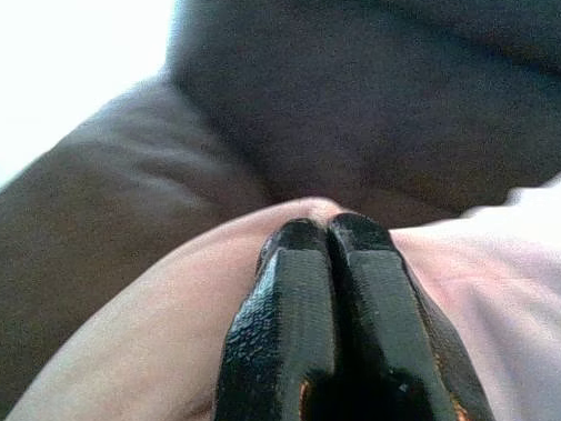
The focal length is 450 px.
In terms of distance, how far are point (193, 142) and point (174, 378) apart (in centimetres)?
46.4

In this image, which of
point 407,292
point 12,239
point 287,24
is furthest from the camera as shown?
point 287,24

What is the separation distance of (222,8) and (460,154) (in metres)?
0.332

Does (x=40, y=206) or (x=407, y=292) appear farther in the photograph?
(x=40, y=206)

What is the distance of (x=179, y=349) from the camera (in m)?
0.084

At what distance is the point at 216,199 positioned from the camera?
0.491 meters

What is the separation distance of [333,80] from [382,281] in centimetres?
47.9

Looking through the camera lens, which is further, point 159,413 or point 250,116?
point 250,116

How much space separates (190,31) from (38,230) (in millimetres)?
295

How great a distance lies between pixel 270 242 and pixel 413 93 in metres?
0.489

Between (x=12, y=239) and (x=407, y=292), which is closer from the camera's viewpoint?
(x=407, y=292)

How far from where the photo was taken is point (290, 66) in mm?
511

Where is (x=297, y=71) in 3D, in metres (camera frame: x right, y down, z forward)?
(0.019, -0.160, 0.512)

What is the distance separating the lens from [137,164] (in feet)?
1.521

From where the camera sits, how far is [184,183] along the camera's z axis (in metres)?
0.478

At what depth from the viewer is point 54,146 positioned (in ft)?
1.565

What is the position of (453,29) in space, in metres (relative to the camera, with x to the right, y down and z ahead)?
(0.198, -0.208, 0.504)

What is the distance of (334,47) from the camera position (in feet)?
1.657

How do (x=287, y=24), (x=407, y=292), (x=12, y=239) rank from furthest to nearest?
(x=287, y=24)
(x=12, y=239)
(x=407, y=292)

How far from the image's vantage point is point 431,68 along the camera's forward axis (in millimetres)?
515

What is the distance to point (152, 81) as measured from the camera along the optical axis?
58.5 cm

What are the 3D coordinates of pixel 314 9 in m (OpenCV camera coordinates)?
(0.038, -0.226, 0.498)

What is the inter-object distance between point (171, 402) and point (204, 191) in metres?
0.417
